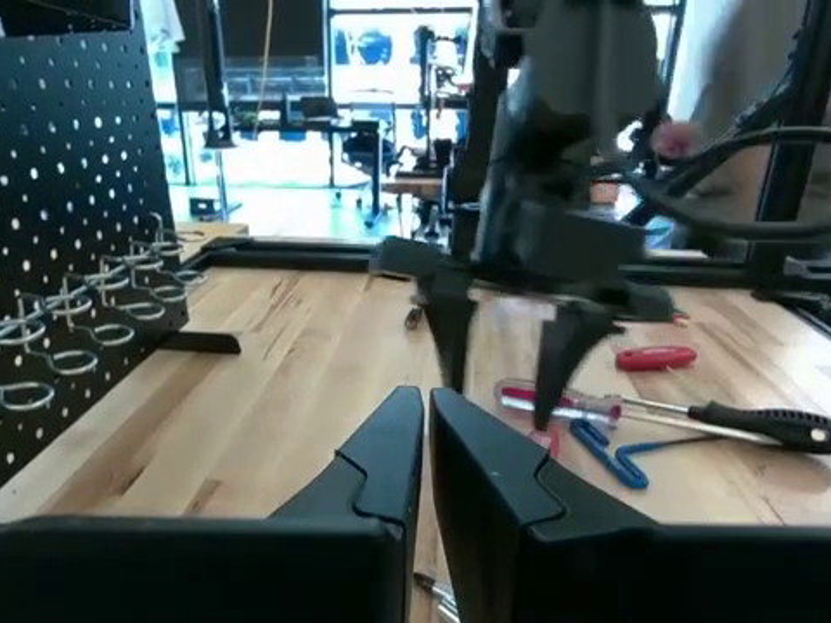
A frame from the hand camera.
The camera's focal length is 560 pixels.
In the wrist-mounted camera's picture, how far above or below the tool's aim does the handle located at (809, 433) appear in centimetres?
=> 16 centimeters down
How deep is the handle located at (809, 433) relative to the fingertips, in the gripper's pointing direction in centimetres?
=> 25 centimeters
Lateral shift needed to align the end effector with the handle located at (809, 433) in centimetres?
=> 30 centimeters to the right
